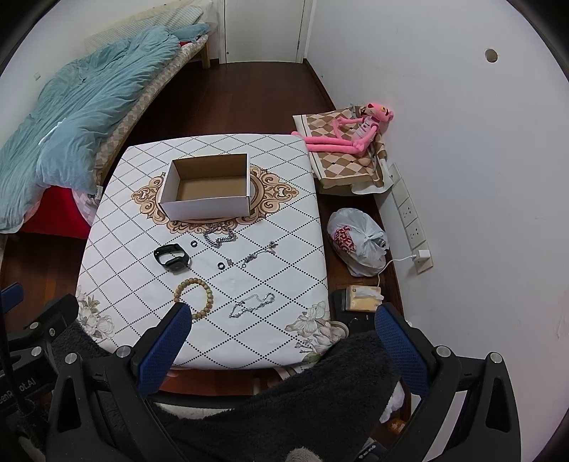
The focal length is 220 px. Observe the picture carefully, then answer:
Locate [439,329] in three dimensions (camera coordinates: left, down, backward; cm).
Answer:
(-50.5, 28.5, -53.3)

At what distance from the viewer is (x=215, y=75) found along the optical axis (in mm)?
1618

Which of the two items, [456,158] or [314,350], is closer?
[314,350]

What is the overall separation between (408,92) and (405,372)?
0.887m

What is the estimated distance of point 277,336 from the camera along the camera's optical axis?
1.164ft

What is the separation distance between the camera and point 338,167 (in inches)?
33.17

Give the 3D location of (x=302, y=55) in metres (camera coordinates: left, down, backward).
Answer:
(-0.212, -2.074, -1.779)

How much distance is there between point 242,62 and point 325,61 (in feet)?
3.591

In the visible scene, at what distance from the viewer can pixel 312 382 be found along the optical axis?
296 mm

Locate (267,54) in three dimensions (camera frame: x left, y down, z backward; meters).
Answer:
(0.170, -2.062, -1.753)

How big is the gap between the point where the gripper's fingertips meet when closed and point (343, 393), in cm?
25.3

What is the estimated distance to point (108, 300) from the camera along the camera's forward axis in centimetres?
33.8

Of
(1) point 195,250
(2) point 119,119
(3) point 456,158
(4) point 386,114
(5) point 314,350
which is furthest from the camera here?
(4) point 386,114

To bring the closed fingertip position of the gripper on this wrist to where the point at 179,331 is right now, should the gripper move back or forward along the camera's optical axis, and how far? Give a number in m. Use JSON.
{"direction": "back", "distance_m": 0.039}

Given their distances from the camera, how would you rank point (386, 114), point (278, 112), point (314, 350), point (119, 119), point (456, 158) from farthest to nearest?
point (278, 112)
point (386, 114)
point (119, 119)
point (456, 158)
point (314, 350)

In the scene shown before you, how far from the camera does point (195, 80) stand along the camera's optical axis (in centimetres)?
156.4

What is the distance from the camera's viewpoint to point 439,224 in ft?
1.817

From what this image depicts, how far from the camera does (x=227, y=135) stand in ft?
1.833

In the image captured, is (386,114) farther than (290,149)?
Yes

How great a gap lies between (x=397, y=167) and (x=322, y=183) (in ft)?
1.040

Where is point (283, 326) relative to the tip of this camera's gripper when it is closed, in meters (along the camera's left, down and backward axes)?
(0.000, 0.110, -0.234)

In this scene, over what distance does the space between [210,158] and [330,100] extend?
1.391 m

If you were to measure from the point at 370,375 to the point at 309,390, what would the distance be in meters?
0.097

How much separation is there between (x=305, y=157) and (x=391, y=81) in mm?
600

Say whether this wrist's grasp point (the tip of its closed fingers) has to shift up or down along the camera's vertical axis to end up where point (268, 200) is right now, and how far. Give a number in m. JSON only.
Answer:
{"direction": "up", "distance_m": 0.125}

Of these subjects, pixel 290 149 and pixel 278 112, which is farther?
pixel 278 112

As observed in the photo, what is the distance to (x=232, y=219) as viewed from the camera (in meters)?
0.443
